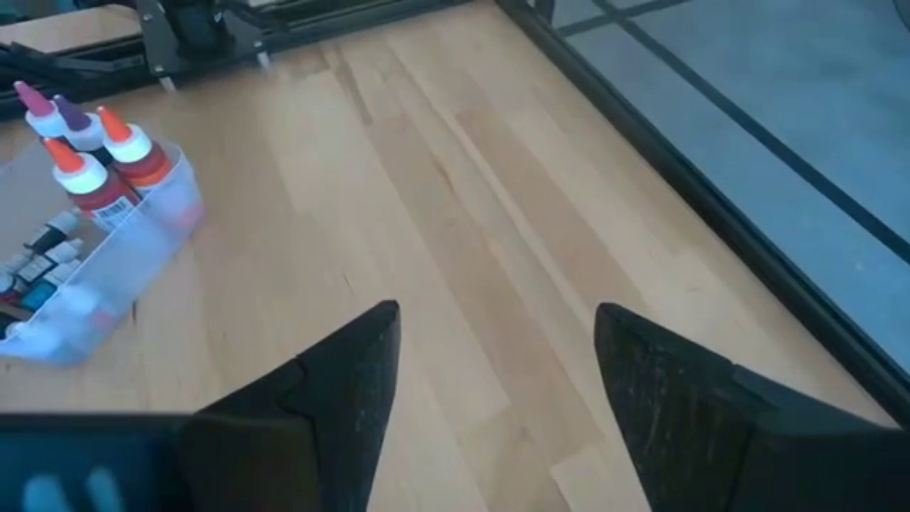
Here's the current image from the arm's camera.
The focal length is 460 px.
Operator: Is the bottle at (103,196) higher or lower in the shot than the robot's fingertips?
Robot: In the shot, the bottle at (103,196) appears higher than the robot's fingertips.
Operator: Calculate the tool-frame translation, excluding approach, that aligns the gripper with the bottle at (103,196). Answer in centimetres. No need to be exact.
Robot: You'd move 27 centimetres left and 2 centimetres down.
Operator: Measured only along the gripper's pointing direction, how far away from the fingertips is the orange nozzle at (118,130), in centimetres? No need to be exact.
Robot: 25 centimetres forward.
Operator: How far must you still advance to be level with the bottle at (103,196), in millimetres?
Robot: 229 millimetres more.
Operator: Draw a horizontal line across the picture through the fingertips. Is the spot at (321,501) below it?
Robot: Yes.
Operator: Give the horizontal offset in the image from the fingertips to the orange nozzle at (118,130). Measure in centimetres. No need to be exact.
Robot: My estimate is 26 centimetres left.
